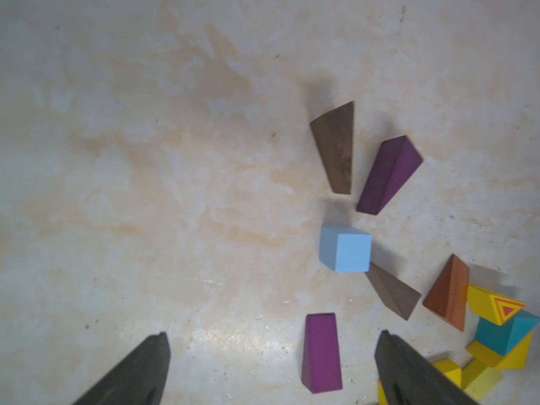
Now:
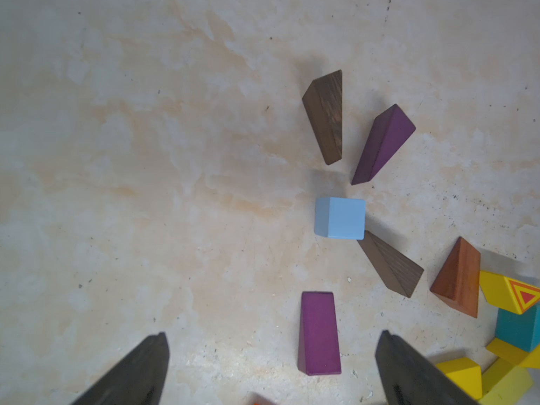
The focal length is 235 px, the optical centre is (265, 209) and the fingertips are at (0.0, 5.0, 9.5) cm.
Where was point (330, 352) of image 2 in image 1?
[332, 365]
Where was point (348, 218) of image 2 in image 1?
[355, 252]
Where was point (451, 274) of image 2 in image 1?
[443, 292]
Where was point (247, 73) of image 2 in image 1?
[252, 96]
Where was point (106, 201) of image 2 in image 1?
[106, 241]
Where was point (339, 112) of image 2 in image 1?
[350, 146]
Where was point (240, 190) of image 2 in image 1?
[247, 222]
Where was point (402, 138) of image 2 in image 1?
[409, 171]
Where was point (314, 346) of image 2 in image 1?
[317, 361]
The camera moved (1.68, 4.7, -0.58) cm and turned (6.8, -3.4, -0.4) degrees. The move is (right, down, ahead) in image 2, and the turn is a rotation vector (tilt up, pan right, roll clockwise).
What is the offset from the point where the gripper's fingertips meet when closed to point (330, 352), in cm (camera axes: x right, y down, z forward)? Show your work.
Same point in image 1: (332, 365)
Lens distortion: small
Without the rotation = (332, 365) rotated by (-6.8, 3.4, 0.4) degrees = (353, 413)
Shift in y = 413 − 352 = 61 px
Pixels from centre = 413 − 209 = 204 px
Depth = (focal length × move down − pixels from centre × move ahead) / shift = (235 × 4.7 − 204 × (-0.58)) / 61 = (1104.5 − (-118.32)) / 61 = 1222.82 / 61 = 20.0 cm
Right of the camera ≈ 5.4 cm
Down from the camera ≈ 11.3 cm
Offset = (right, down, depth) − fingertips = (5.4, 11.3, 20.0) − (0.0, 5.0, 9.5) = (5.4, 6.3, 10.5) cm
If I closed now, would that point be between the fingertips? no
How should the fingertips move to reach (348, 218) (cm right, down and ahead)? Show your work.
Same point in image 1: (355, 252)
Lens distortion: small
Without the rotation = (355, 252) rotated by (-6.8, 3.4, 0.4) degrees = (374, 284)
Shift in y = 284 − 218 = 66 px
Pixels from centre = 284 − 209 = 75 px
Depth = (focal length × move down − pixels from centre × move ahead) / shift = (235 × 4.7 − 75 × (-0.58)) / 66 = (1104.5 − (-43.5)) / 66 = 1148 / 66 = 17.4 cm
Right of the camera = (x − centre x) × depth / focal length = (348 − 265) × 17.4 / 235 = 6.1 cm
Down from the camera = (y − centre y) × depth / focal length = (218 − 209) × 17.4 / 235 = 0.7 cm
Offset = (right, down, depth) − fingertips = (6.1, 0.7, 17.4) − (0.0, 5.0, 9.5) = (6.1, -4.3, 7.9) cm
If I closed now, would that point be between the fingertips? no
